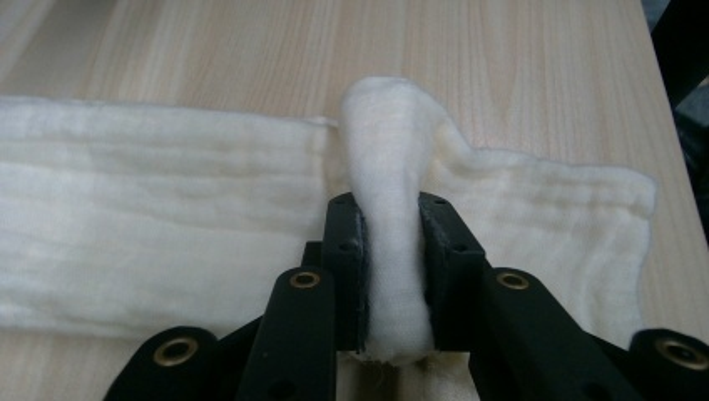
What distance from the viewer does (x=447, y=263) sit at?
7.4 cm

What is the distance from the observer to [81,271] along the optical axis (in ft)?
0.317

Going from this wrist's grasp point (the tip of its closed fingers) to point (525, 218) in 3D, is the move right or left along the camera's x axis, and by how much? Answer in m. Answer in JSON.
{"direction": "right", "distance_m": 0.039}

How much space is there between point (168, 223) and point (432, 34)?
0.406 ft

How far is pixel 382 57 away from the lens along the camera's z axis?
0.473 ft

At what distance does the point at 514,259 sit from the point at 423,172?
3.4cm

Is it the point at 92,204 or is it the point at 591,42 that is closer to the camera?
the point at 92,204

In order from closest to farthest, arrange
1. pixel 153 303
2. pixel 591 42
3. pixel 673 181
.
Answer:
pixel 153 303 < pixel 673 181 < pixel 591 42

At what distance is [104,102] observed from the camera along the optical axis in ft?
0.421

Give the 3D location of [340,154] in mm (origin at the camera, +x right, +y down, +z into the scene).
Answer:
(-4, -14, 107)

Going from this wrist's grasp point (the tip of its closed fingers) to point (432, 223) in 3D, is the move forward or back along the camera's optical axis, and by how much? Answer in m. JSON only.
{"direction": "back", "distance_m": 0.028}

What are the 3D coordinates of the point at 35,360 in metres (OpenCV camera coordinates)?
(-0.088, 0.044, 0.099)

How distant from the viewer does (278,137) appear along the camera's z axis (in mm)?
111

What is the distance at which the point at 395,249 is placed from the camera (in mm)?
87

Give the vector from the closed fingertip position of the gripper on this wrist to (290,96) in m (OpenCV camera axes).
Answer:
(-0.034, -0.047, 0.022)

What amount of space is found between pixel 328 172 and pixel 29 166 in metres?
0.086

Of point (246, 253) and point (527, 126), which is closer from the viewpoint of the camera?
point (246, 253)

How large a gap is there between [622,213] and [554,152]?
0.099 feet

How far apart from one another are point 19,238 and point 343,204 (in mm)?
86

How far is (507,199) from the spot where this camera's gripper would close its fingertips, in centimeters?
4.0

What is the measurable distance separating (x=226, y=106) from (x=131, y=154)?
0.140 ft

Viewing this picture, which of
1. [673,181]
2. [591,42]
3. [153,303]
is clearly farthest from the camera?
[591,42]

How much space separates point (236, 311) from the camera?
89 millimetres

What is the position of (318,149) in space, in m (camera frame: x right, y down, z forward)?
(-0.011, -0.015, 0.106)

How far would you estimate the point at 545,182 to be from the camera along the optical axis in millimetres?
114

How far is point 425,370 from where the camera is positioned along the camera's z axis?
8.8 cm

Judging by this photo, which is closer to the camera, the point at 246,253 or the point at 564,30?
the point at 246,253
